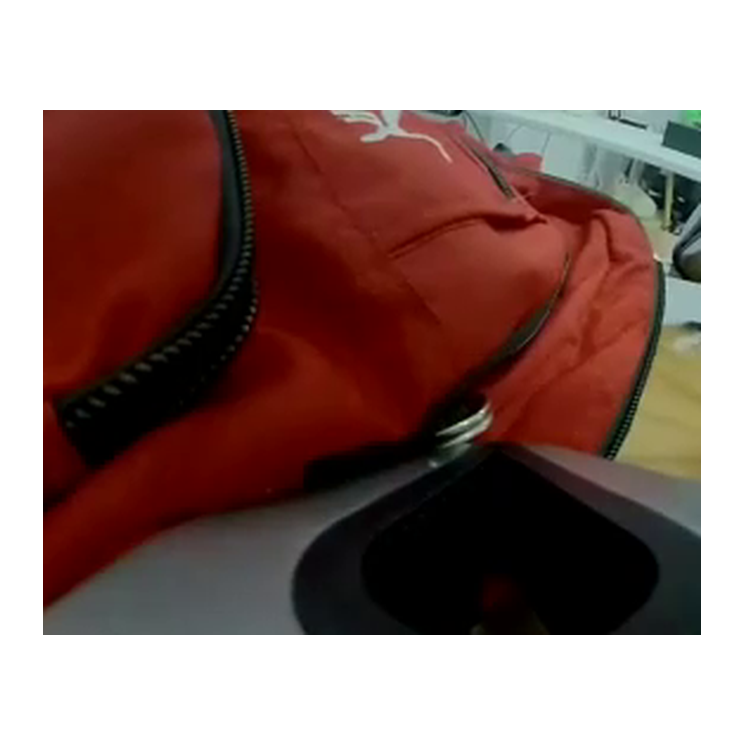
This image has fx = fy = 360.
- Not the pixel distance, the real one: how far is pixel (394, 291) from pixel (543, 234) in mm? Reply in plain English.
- The distance separating pixel (394, 291) and pixel (543, 234) is roughly 104 millimeters.
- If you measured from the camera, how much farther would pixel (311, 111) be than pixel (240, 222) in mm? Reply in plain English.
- The depth gap between pixel (240, 222) and the farther pixel (311, 111) is 45 millimeters.
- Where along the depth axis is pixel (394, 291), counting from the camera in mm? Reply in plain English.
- The camera sees pixel (394, 291) at a depth of 97 millimeters.
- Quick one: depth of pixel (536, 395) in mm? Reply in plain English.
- The range from the camera to pixel (536, 395) is 130 millimeters.
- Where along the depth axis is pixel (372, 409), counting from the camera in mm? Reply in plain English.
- The image puts pixel (372, 409) at a depth of 86 millimeters.
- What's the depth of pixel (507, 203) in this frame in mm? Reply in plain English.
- Along the camera's viewing axis, pixel (507, 203) is 139 millimeters out.
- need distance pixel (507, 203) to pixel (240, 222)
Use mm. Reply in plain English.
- Straight-line distance, pixel (507, 203) to pixel (240, 222): 118 millimeters.
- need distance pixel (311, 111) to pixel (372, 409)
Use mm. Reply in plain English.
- Measured point to point, pixel (311, 111) and pixel (372, 409) are 116 millimeters apart.
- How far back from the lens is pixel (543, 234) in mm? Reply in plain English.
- The camera sees pixel (543, 234) at a depth of 152 millimeters.
